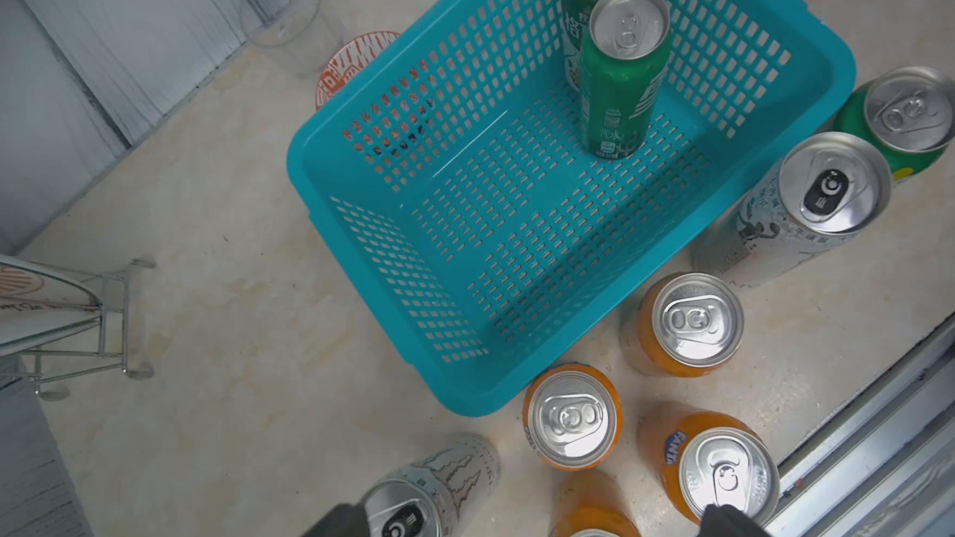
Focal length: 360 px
Self-check: in my camera frame, up or down to aim at the green cans at (619,78)?
Answer: Up
Advance the TCP 50cm along its approach direction: would it remain short of the basket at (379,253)? (yes/no)
Answer: No
Am I to the right of the basket, meaning I should slide left? (yes/no)
Answer: Yes
Check the distance from my fingertips to the orange cans at (573,418). [cm] No need to be exact.
Answer: 13cm
left or right of the jaws: the green cans at (619,78)
Answer: Right
how far ahead of the gripper tips is the green cans at (619,78) along its axis
[cm] No need to be exact.
Answer: 23cm
